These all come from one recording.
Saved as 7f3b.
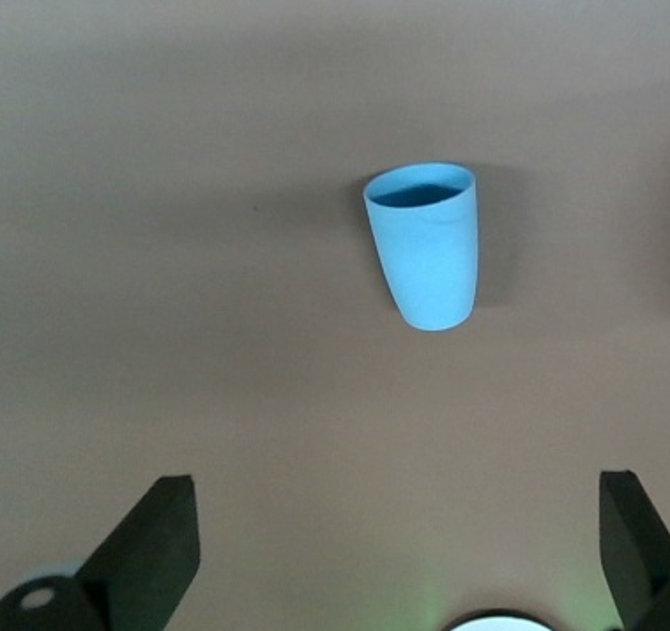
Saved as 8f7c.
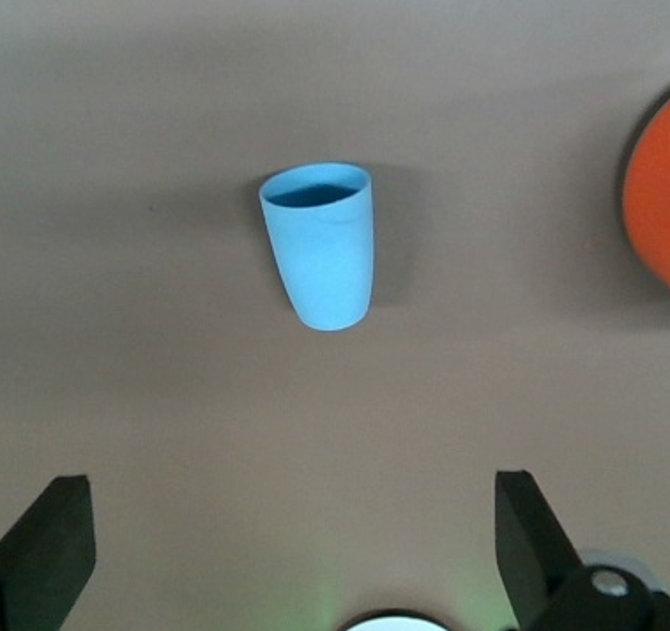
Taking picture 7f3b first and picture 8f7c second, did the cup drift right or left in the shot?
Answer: left
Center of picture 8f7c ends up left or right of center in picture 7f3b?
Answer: right
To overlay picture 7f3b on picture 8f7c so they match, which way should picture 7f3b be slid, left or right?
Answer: left
